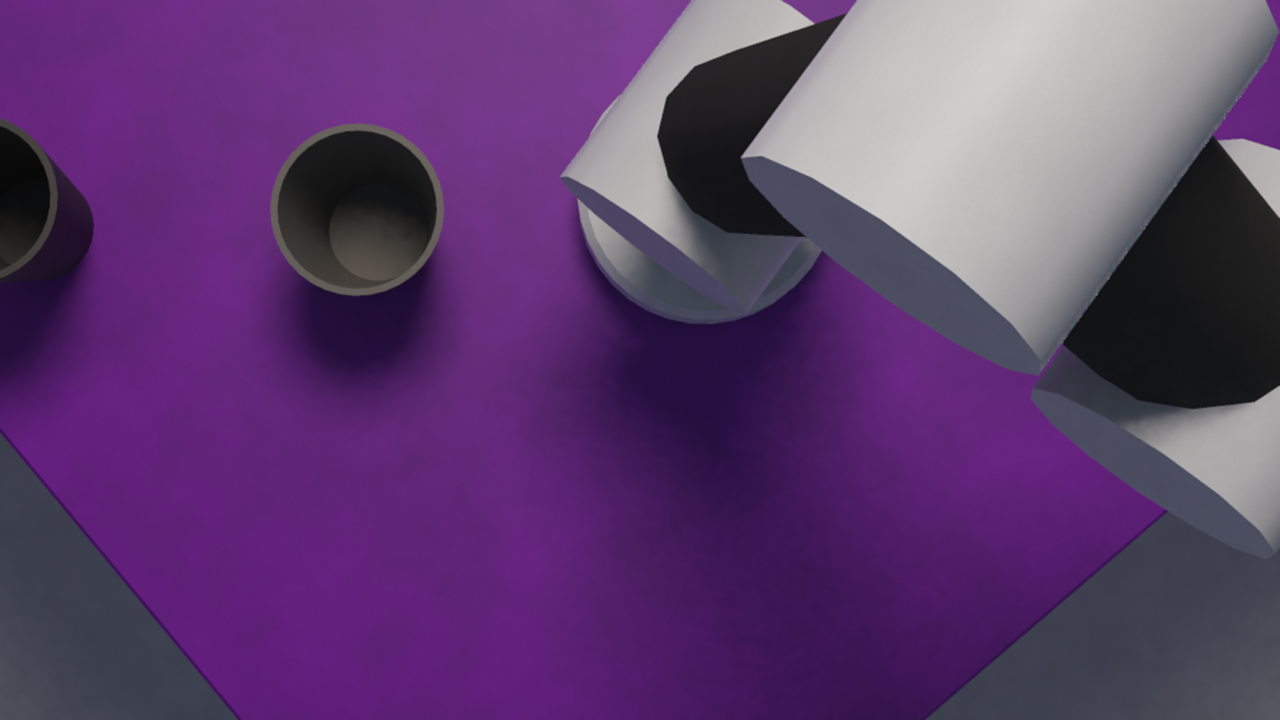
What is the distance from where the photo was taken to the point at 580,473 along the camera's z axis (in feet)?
3.08

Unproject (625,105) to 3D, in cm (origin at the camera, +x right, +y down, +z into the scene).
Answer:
(-0.6, -9.9, 76.4)

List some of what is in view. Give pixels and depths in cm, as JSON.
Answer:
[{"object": "cup", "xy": [357, 209], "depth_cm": 93.9}]

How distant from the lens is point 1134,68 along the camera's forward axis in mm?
455

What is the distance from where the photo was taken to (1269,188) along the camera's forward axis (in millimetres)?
600

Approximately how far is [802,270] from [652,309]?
0.07 meters

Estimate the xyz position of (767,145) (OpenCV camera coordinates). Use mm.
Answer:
(31, -52, 476)

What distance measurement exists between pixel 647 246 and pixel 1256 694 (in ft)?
4.09

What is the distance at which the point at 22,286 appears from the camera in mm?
937

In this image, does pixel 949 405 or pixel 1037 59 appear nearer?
pixel 1037 59

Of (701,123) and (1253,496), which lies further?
(701,123)

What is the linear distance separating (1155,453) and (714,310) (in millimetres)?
343

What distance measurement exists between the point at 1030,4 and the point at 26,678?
1.56 meters

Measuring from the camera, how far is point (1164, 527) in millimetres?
1852

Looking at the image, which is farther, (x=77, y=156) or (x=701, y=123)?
(x=77, y=156)

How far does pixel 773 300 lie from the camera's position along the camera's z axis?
91.5cm

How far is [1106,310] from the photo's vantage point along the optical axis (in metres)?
0.52

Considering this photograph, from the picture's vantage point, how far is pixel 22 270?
2.769 feet
